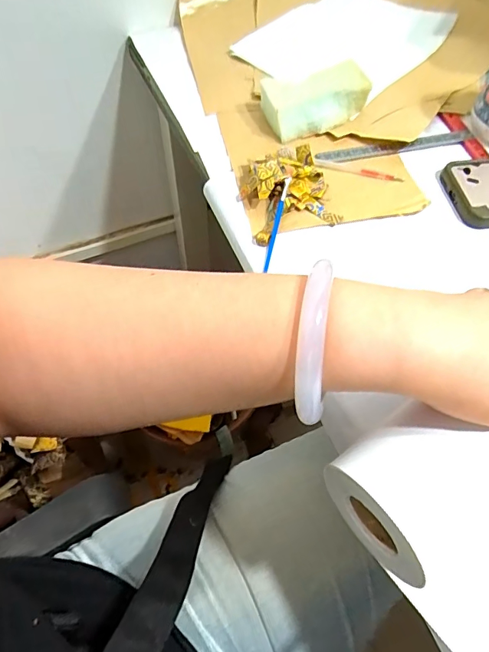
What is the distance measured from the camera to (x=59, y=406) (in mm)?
232

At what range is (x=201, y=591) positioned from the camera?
360 mm

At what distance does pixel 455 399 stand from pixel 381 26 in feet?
1.795

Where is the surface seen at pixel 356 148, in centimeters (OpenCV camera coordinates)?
(11.2, -17.8, 43.9)

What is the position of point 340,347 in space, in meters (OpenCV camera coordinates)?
(0.043, 0.009, 0.196)

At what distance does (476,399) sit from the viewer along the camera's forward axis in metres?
0.199

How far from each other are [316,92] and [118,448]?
2.785ft

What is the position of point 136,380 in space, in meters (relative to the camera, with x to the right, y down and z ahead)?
(-0.054, 0.027, 0.220)

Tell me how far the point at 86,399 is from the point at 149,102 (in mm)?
514

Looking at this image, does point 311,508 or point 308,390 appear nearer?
point 308,390

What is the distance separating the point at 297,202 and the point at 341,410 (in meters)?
0.191

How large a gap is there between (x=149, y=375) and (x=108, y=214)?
61.6cm

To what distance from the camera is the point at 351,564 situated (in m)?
0.375

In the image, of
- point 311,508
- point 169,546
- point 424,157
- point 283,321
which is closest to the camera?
point 283,321

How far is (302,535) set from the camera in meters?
0.377

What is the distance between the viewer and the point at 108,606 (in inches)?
12.01

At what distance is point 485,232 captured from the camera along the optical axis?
389 mm

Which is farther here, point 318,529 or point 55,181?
point 55,181

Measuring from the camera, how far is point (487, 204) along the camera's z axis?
39.2 centimetres

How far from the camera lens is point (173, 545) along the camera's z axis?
34.9 centimetres

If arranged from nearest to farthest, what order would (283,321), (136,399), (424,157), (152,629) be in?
(283,321), (136,399), (152,629), (424,157)

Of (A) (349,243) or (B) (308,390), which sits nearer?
(B) (308,390)

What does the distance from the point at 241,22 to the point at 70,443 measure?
0.633 m
